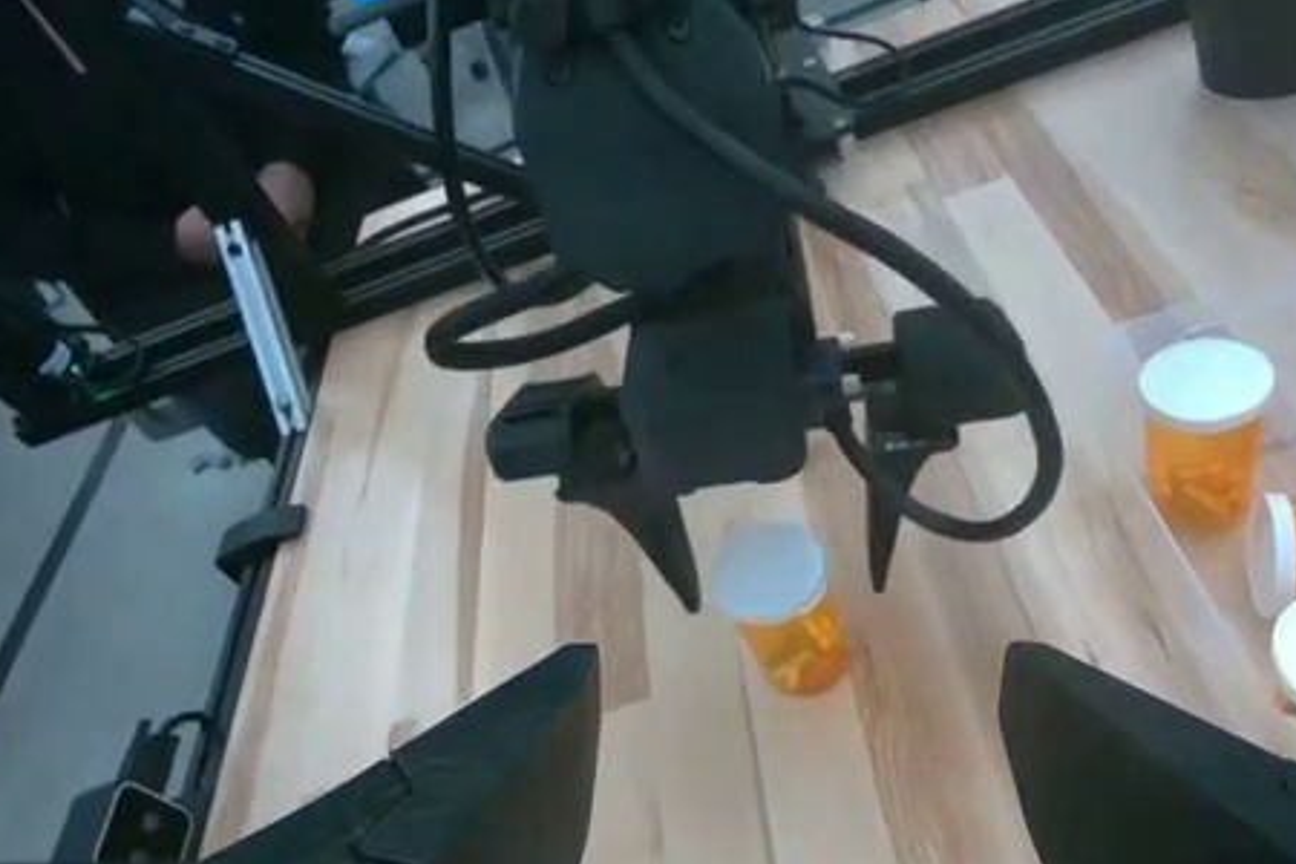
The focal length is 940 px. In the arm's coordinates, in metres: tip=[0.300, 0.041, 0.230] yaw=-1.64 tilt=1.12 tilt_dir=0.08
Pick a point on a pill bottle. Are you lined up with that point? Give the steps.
Pill bottle: pixel (1208, 378)
Spot straight below the gripper: below the picture
Offset right in the picture ≈ 0.126 m
Offset up in the picture ≈ 0.210 m
Picture right, in the arm's axes = (cos(yaw), sin(yaw)) = (cos(-1.64), sin(-1.64)) = (-0.069, -0.998)
Picture up, in the arm's axes = (-sin(yaw), cos(yaw)) = (0.998, -0.069)
Move = offset right × picture right + offset up × picture up = 0.126 × (-0.069, -0.998) + 0.210 × (0.998, -0.069) = (0.201, -0.140) m
New position = tip + move = (0.300, 0.041) + (0.201, -0.140) = (0.501, -0.099) m
Distance to move = √(0.201² + (-0.140)²) = 0.245 m
Lined up (within 0.02 m)? 0.245 ≥ 0.02, so no
